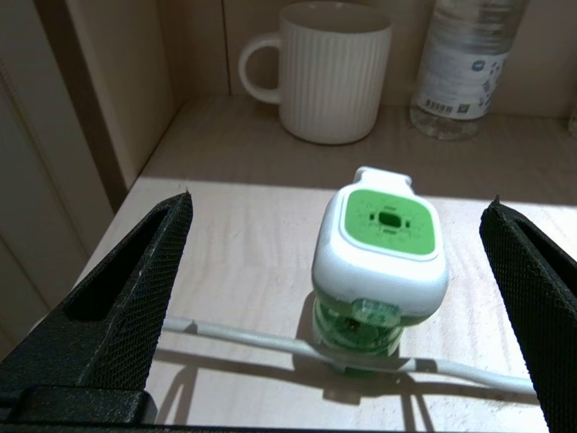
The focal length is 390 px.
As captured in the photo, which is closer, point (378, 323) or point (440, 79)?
point (378, 323)

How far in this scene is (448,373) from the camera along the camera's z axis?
0.592 ft

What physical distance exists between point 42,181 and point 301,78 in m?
0.402

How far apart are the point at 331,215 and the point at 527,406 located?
0.432 feet

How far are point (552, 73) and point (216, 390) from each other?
0.401m

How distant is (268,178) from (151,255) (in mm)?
213

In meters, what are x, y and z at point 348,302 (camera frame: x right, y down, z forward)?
(0.021, 0.031, 0.137)

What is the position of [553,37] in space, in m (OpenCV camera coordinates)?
(0.239, -0.161, 0.341)

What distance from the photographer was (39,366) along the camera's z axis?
0.066 m

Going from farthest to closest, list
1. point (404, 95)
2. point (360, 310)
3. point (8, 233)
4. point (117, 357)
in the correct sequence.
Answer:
point (8, 233) > point (404, 95) > point (360, 310) > point (117, 357)

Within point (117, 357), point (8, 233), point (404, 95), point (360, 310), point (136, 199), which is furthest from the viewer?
point (8, 233)

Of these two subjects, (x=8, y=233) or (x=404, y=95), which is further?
(x=8, y=233)

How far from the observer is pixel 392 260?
135 millimetres

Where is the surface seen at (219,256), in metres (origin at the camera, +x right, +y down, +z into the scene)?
(-0.041, 0.024, 0.239)

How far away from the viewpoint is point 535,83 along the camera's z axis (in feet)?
1.209

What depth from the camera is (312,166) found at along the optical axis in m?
0.315

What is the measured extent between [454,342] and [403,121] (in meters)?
0.237

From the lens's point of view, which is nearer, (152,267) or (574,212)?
(152,267)

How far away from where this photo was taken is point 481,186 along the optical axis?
302 mm

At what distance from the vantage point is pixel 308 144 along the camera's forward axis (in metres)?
0.339

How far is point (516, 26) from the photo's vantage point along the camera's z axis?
295mm

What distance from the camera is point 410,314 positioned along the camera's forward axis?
13.4 cm

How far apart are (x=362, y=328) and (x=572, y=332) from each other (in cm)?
9.5
